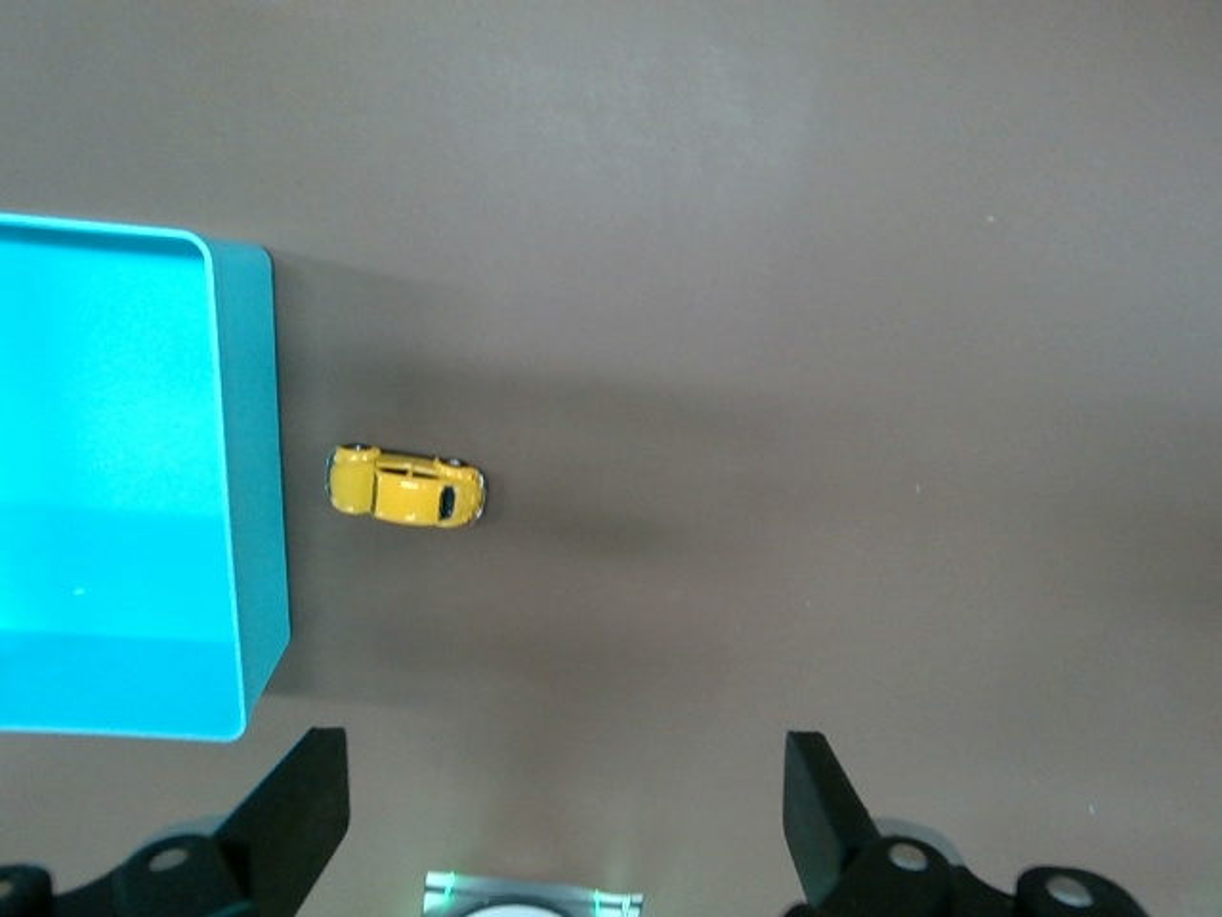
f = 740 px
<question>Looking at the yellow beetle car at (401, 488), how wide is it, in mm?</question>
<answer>about 49 millimeters</answer>
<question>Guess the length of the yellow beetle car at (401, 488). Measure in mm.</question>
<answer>about 110 millimeters</answer>
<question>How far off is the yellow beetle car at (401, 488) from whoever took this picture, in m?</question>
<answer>about 0.505 meters</answer>
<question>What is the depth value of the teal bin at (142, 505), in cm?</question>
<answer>about 53.4 centimeters</answer>
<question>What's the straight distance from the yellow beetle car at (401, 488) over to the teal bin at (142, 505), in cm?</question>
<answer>about 20.1 centimeters</answer>
